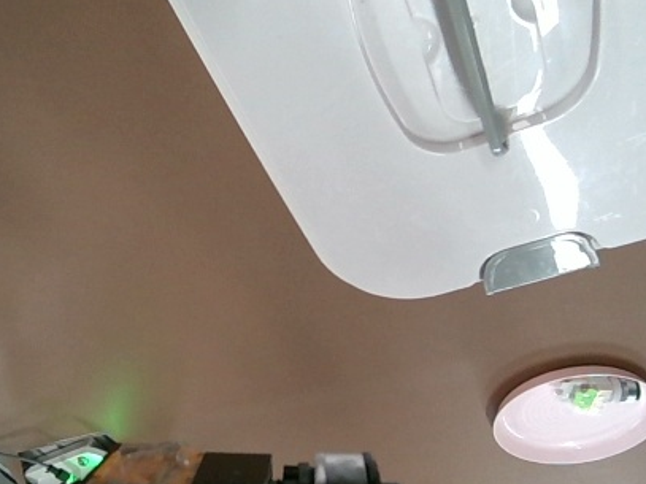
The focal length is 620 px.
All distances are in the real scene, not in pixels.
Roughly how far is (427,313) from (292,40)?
1.281ft

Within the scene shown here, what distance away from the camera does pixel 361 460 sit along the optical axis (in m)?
0.143

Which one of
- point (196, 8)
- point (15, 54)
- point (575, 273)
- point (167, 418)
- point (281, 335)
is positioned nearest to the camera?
point (196, 8)

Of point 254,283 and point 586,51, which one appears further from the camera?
point 254,283

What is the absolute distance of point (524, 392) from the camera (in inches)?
26.89

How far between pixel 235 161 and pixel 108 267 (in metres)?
0.180

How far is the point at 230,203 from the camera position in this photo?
20.94 inches

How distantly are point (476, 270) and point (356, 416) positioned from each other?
422mm

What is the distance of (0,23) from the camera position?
429 mm

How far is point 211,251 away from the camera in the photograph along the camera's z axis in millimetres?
568

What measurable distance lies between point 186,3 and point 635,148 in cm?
22.6

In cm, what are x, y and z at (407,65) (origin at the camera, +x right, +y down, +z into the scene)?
(3.8, -8.0, 29.4)

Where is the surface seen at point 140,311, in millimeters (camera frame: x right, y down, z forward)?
(-189, 72, 622)

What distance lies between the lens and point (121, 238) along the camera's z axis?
55.8 cm

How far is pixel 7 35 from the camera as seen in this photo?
435mm

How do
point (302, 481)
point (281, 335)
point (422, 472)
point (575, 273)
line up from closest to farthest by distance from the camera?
point (302, 481) < point (575, 273) < point (281, 335) < point (422, 472)

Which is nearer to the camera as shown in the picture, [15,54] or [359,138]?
[359,138]

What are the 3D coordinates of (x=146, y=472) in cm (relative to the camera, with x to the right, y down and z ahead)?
(-4.0, 5.2, 13.3)

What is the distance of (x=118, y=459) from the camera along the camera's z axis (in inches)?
5.50

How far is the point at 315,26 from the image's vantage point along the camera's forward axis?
281mm

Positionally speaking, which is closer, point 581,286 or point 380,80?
point 380,80

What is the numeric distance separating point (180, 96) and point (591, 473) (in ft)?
2.375

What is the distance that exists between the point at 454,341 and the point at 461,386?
0.262 feet
